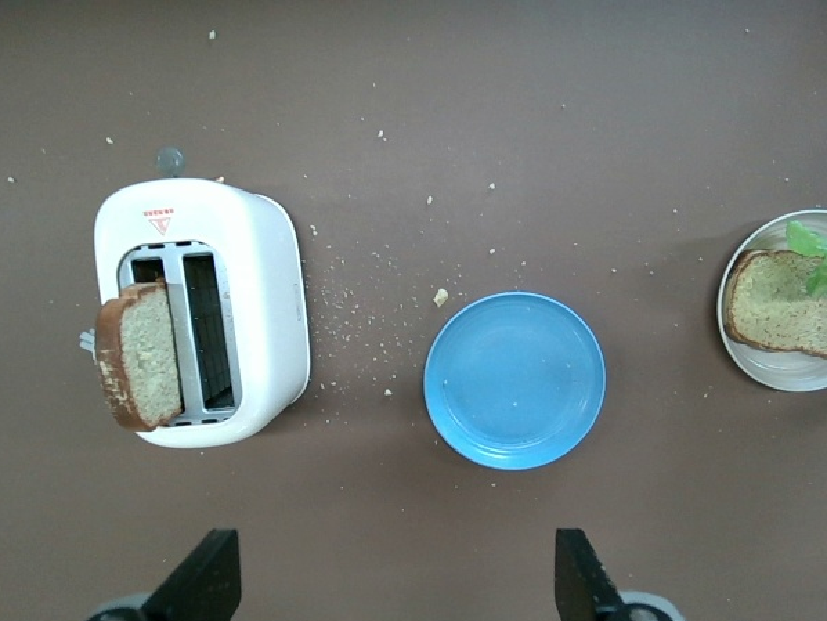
[request] Right or left: which way to slide the gripper toward the toaster near (x=217, y=241)?
[reply] left
[request] Where is the bread near (x=134, y=351) relative to my fingertips, in my own frame (centimeters)?
[reply] left by 20.3 cm, up by 3.3 cm, forward by 21.9 cm
[request] is the blue plate near (x=516, y=379) left of the jaws
[reply] no
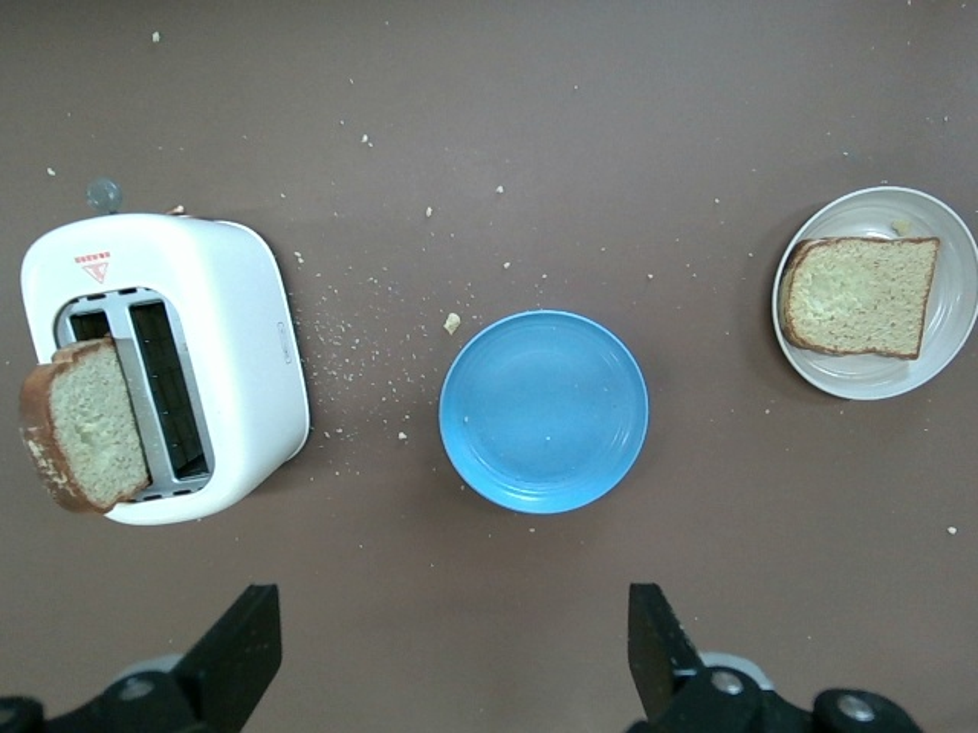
[request] Right or left: which way to slide the gripper toward the blue plate near (x=544, y=397)?
[reply] right
[request] Where is the toaster near (x=185, y=290) relative to my fingertips, in my own frame (centimeters)?
[reply] left by 20.0 cm, up by 9.7 cm, forward by 24.5 cm
[request] is the bread near (x=80, y=431) left of the jaws
[reply] yes
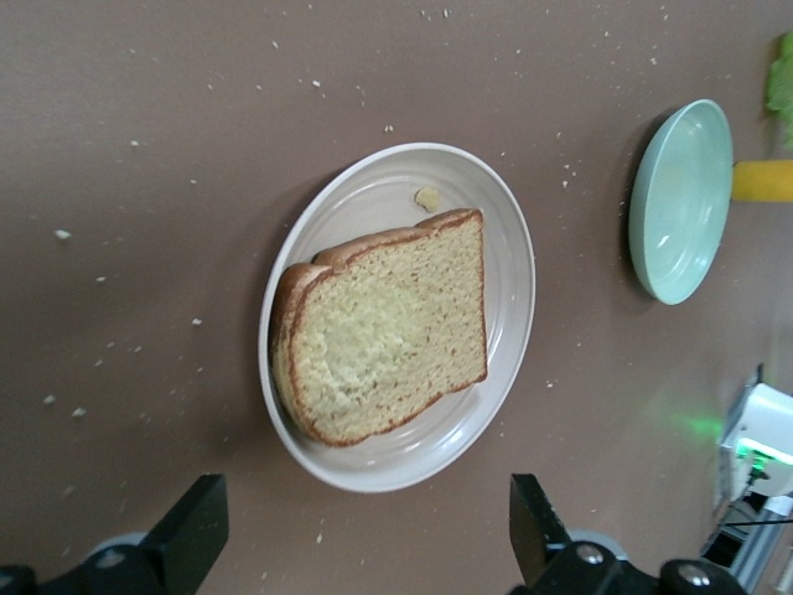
[request] Where is the plate near (x=369, y=198) relative to my fingertips, in my own frame (centimeters)?
[reply] left by 0.6 cm, up by 10.9 cm, forward by 10.1 cm
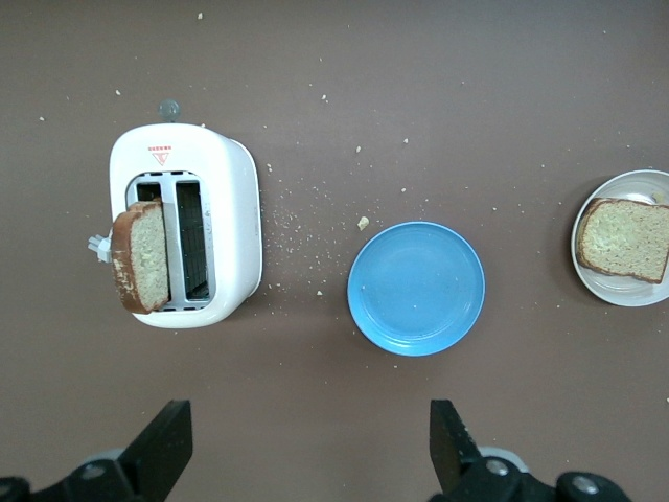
[request] Where is the white toaster near (x=199, y=169) relative to my fingertips, in my own frame (centimeters)?
[reply] left by 13.4 cm, up by 12.8 cm, forward by 26.7 cm
